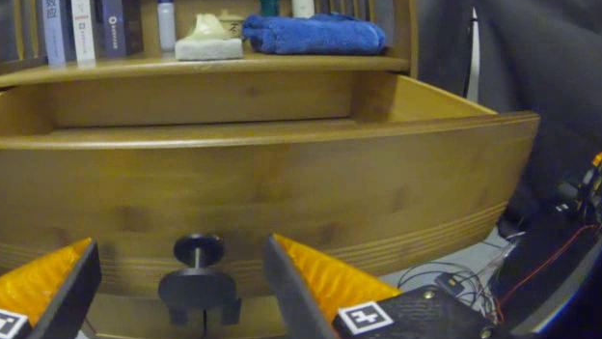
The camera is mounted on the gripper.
What is the distance between the camera and the spot at 87,211?
A) 13.7 centimetres
B) 6.6 centimetres
A
What distance separates the spot at 191,100 from the camera?
A) 41.6 centimetres
B) 75.6 centimetres
C) 137.1 centimetres
D) 248.7 centimetres
A
Guess how far the spot at 105,58 is from the lens.
A) 40.7 centimetres
B) 57.8 centimetres
A
what is the distance from camera to the spot at 149,118 minus the distance to the spot at 413,29
A) 6.2 centimetres
B) 3.5 centimetres
A
Which of the two, the spot at 13,83 or the spot at 295,297, is further from the camera?
A) the spot at 13,83
B) the spot at 295,297
A
Please give distance of the spot at 105,58 from the spot at 13,83.
A) 35.8 centimetres
B) 20.0 centimetres
B
